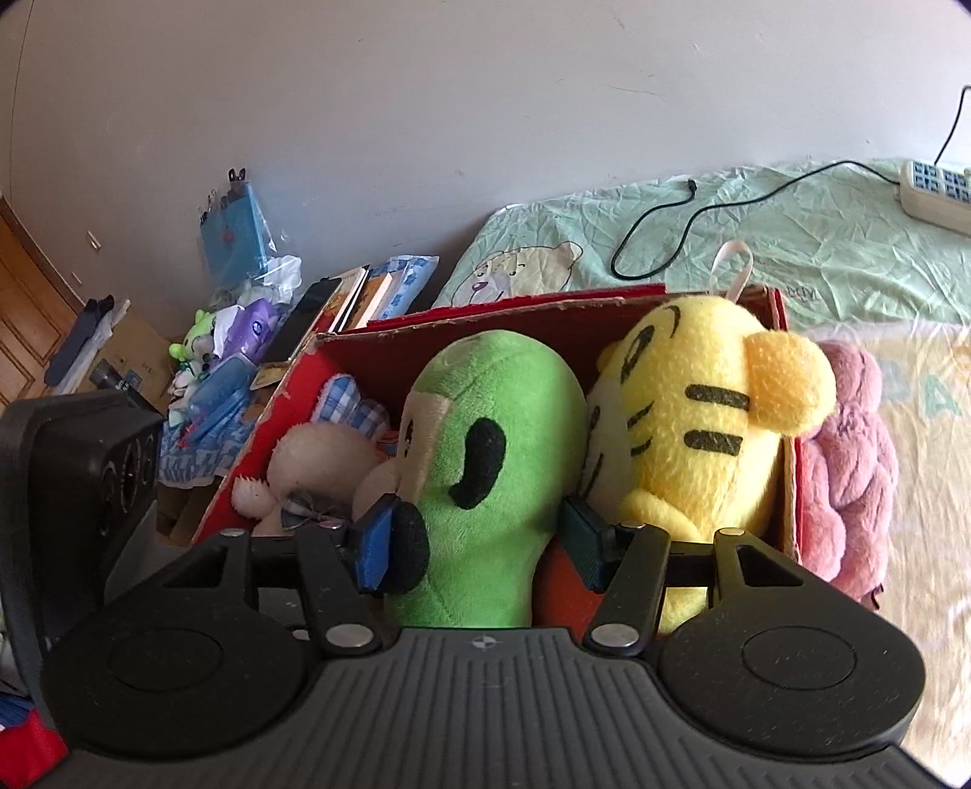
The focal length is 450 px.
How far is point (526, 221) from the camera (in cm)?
57.4
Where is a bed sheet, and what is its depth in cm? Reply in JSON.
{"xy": [834, 239], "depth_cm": 31.8}
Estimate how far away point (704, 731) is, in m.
0.036
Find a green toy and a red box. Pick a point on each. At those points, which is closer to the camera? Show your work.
Green toy: pixel (493, 420), depth ~ 14.0 cm
Red box: pixel (386, 354), depth ~ 28.8 cm
Compare the depths: 14.0 < 28.8
Answer: green toy
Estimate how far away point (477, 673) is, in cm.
4.9
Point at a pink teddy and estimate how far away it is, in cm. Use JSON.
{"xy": [851, 472], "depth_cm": 17.0}
